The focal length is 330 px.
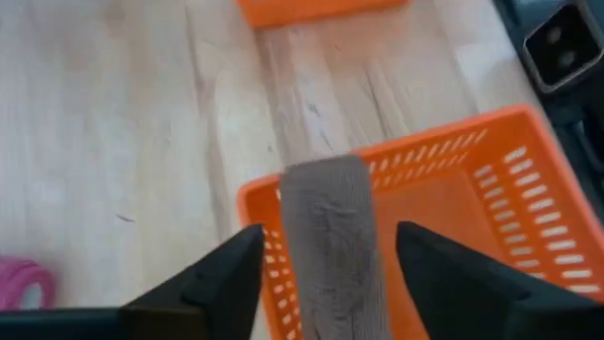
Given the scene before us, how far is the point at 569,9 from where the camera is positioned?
0.638ft

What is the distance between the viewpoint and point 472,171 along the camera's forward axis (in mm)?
208

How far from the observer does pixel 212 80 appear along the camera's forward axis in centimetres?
23.9

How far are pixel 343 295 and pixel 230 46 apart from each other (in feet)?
0.676

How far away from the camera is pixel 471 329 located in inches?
2.67

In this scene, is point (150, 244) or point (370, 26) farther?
point (370, 26)

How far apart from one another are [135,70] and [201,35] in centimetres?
5.5

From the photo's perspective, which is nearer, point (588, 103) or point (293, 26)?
point (588, 103)

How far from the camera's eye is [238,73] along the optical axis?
0.241 metres

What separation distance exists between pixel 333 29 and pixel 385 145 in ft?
0.440

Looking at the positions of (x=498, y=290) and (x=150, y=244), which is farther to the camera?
(x=150, y=244)

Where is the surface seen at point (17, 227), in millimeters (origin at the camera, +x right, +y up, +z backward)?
(-183, -37, -207)

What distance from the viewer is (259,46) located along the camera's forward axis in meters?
0.247

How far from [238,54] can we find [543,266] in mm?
236

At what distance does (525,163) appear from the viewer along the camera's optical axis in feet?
0.571

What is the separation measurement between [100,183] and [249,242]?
0.575 feet

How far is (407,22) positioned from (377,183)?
0.462 ft

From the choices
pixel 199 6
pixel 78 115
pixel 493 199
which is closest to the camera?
pixel 493 199

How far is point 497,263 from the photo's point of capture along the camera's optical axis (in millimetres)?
74

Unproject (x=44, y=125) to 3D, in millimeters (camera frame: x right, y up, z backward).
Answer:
(-181, 31, -228)

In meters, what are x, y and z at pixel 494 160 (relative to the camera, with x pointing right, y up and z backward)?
(0.112, 0.005, -0.191)

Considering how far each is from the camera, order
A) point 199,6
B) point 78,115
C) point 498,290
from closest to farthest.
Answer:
point 498,290
point 78,115
point 199,6

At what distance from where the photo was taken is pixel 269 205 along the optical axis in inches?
6.38
